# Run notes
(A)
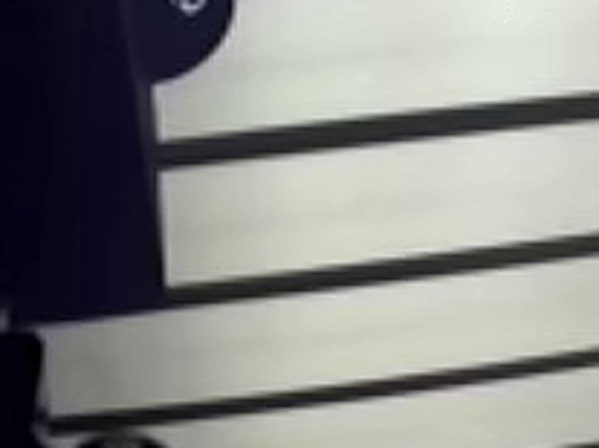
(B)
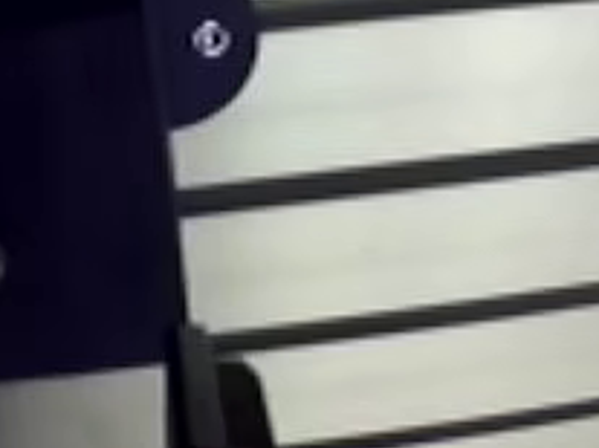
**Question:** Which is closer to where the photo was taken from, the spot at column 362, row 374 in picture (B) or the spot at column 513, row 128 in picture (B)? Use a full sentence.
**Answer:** The spot at column 513, row 128 in picture (B) is in front.

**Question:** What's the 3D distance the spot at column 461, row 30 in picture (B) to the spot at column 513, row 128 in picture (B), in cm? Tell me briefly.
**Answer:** Estimated: 3 cm.

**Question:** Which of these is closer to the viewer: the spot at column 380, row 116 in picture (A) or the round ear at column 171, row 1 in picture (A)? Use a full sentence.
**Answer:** The round ear at column 171, row 1 in picture (A) sits closer.

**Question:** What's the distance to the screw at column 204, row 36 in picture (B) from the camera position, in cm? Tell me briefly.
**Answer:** Approximately 24 cm.

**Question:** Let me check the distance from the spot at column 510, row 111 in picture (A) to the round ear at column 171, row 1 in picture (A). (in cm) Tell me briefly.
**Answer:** 10 cm

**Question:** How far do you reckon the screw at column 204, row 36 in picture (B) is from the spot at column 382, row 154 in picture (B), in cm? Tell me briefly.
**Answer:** About 6 cm.

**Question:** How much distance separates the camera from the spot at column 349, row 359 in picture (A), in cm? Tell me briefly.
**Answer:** Roughly 34 cm from the viewpoint.

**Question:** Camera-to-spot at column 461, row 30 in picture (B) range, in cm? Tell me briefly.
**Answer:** 26 cm.

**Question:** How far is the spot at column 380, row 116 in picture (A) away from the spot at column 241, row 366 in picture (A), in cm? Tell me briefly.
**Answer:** Around 9 cm.

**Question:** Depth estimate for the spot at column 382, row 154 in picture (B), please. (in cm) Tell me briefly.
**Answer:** I'd estimate 28 cm.

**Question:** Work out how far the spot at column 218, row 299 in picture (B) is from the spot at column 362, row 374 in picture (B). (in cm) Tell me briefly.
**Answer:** 5 cm

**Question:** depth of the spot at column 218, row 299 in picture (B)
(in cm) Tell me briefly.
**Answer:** Roughly 30 cm.

